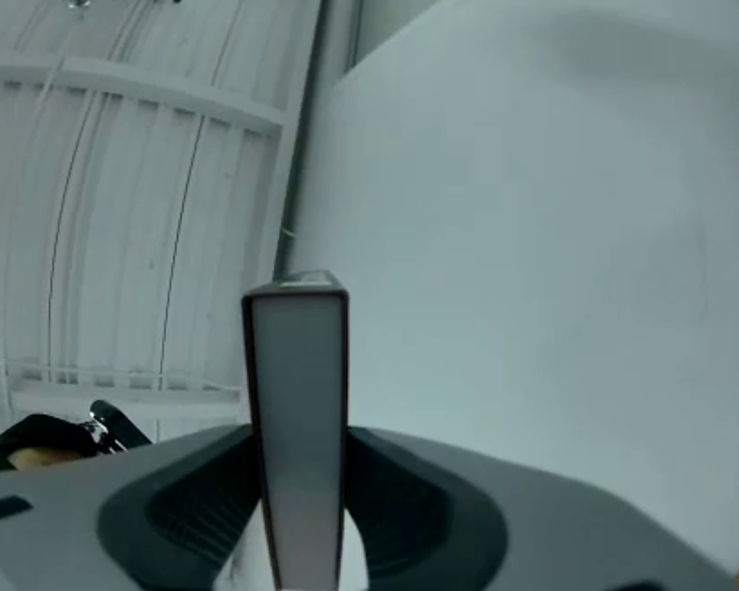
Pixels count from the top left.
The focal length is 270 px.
Along the viewing direction, how far away is the point at <550, 346> in millimeters? Reply in plain English.
Looking through the camera, the point at <550, 346> is about 532 mm away.
Please identify which of the point at <287, 53> and the point at <69, 166> is nearest the camera. Reply in plain English.
From the camera's viewpoint, the closer of the point at <287, 53> and the point at <69, 166> is the point at <69, 166>.
Distance from camera to the point at <530, 116>: does it exceed 360 mm? Yes or no?
yes
Estimate depth: the point at <469, 217>. I need it in millimeters. Reply in plain English.
The photo places the point at <469, 217> at a depth of 712 mm.
The point at <127, 161> — depth in millimeters? Reply in plain English.
From where the picture was taken, the point at <127, 161> is about 1004 mm away.
Now find how far the point at <469, 217> is from the point at <127, 161>. I need it in millimeters. Reply in plain English.
The 3D distance between the point at <127, 161> and the point at <469, 217> comes to 1654 mm.
